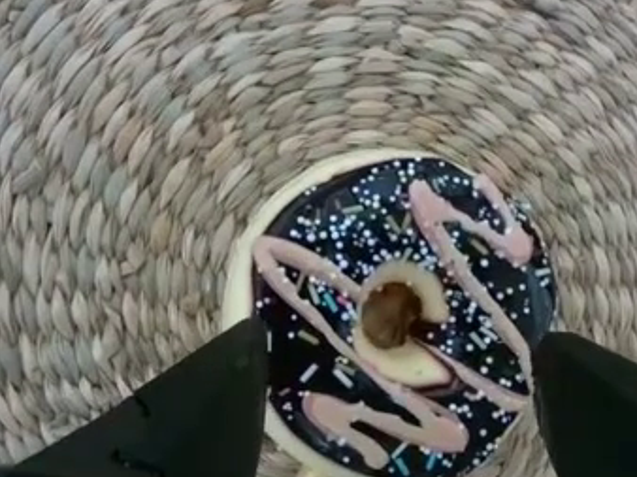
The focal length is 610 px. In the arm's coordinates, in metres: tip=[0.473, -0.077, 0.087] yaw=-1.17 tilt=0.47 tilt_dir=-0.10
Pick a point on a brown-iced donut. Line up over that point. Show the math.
Brown-iced donut: pixel (392, 313)
Where the gripper would land: (364, 334)
Offset right in the picture ≈ 0.011 m
Offset up in the picture ≈ 0.004 m
Picture right, in the arm's axes = (cos(yaw), sin(yaw)) = (cos(-1.17), sin(-1.17)) = (0.390, -0.921)
Picture up, in the arm's axes = (-sin(yaw), cos(yaw)) = (0.921, 0.390)
Move = offset right * picture right + offset up * picture up = 0.011 * (0.390, -0.921) + 0.004 * (0.921, 0.390) = (0.008, -0.009) m
New position = tip + move = (0.473, -0.077) + (0.008, -0.009) = (0.481, -0.086) m
Distance to move = sqrt(0.008^2 + (-0.009)^2) = 0.012 m
Already lined up (within 0.02 m)? 0.012 < 0.02, so yes
